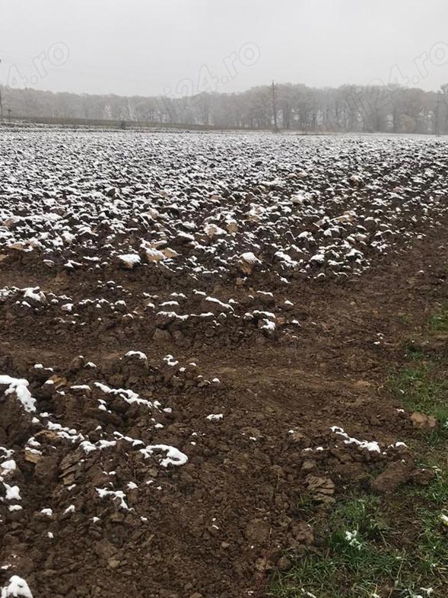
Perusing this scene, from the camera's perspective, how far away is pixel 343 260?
32.5 feet

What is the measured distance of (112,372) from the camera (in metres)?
5.71

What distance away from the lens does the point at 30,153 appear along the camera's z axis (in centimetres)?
2465

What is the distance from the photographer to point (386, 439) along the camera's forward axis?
4.82m

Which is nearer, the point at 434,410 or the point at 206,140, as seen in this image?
the point at 434,410

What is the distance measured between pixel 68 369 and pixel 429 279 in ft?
20.7

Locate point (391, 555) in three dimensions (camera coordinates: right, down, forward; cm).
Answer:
(117, 179, 360)

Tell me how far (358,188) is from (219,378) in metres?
12.8

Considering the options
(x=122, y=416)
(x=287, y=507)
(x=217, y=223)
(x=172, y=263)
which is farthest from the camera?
(x=217, y=223)

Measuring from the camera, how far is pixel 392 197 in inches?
611

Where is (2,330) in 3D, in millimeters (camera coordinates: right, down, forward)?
(-2822, 407, 6932)

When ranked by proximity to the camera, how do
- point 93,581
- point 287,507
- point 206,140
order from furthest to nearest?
point 206,140 → point 287,507 → point 93,581

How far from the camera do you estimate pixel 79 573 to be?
3.39 metres

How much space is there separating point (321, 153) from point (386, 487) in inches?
1031

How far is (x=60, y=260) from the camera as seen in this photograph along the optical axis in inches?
359

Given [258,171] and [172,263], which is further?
[258,171]

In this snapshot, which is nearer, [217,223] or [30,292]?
[30,292]

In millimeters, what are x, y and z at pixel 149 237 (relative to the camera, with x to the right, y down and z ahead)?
(-1428, -1175, 10494)

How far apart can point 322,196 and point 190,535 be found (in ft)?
41.8

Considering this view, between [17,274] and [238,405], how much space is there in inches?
201

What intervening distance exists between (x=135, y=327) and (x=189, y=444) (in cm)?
270

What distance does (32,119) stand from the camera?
65.1 meters

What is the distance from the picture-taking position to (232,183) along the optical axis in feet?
54.4
